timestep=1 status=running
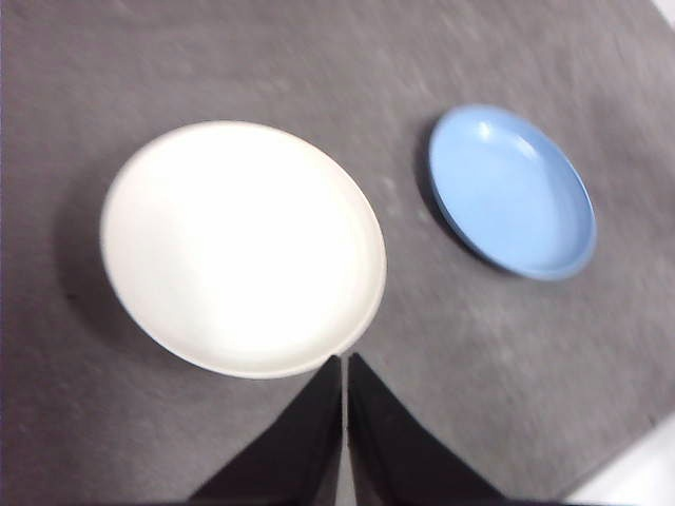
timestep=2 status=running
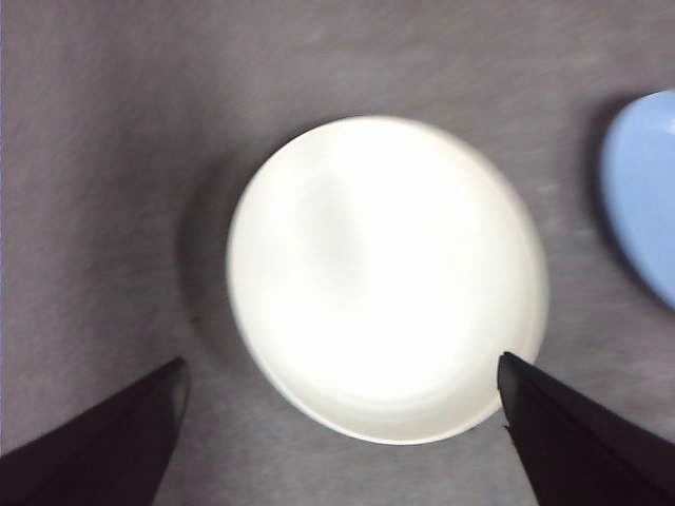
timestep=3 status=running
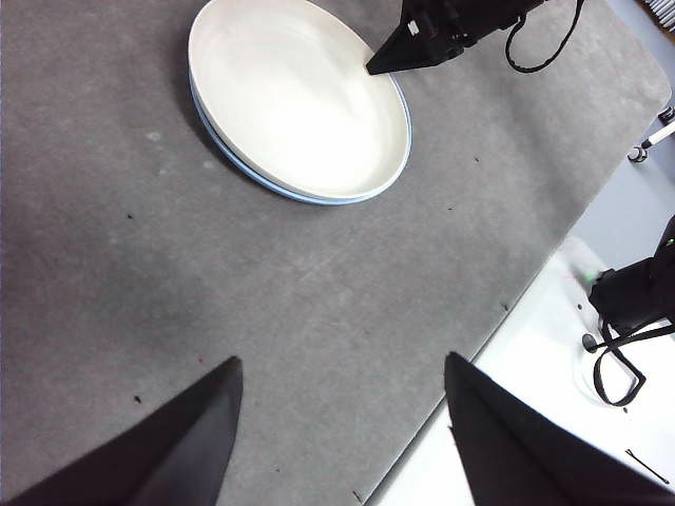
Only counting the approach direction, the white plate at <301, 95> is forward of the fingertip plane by 35.3 centimeters.
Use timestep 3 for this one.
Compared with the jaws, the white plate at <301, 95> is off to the left.
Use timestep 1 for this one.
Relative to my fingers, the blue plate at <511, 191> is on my right.
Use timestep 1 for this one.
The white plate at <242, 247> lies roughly 25.4 centimeters from the fingertips.
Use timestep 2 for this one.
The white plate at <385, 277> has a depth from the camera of 31.9 centimeters.
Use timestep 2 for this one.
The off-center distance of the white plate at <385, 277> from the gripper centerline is 2.6 centimeters right.
